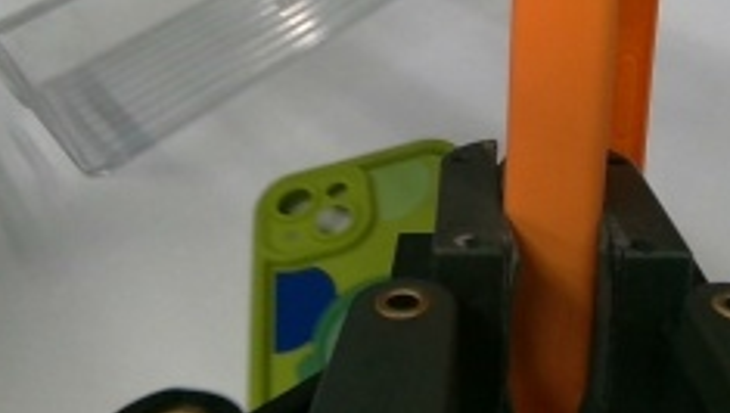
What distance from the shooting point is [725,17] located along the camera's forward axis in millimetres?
254

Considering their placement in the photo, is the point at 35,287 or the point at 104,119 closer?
the point at 35,287

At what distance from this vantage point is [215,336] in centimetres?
22.3

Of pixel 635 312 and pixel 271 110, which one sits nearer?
pixel 635 312

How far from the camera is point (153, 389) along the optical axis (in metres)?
0.220

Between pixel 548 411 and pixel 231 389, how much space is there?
140mm

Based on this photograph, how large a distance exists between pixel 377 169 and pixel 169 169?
0.094 m

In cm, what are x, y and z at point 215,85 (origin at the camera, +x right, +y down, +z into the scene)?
(-6.6, -5.5, 31.4)

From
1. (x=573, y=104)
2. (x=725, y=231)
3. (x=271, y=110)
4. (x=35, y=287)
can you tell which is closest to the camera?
(x=573, y=104)

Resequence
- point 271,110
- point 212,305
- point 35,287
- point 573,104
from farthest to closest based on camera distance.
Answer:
point 271,110 → point 35,287 → point 212,305 → point 573,104

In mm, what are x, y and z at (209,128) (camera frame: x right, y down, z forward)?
(-64, -34, 296)

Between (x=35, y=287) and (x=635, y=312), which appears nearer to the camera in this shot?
(x=635, y=312)

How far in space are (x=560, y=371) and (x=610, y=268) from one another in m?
0.017

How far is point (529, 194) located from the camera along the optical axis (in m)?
0.076

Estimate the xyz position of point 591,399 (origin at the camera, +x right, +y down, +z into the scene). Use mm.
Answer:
(28, 24, 81)

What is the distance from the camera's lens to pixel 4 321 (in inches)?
10.00

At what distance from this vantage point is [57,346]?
0.239 m

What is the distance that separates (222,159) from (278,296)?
0.087 m

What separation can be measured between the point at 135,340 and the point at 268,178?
0.238ft

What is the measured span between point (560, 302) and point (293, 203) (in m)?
0.167

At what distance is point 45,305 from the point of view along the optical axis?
25.3 cm

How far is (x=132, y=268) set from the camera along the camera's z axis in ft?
0.830

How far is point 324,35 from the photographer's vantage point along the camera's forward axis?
1.048 ft
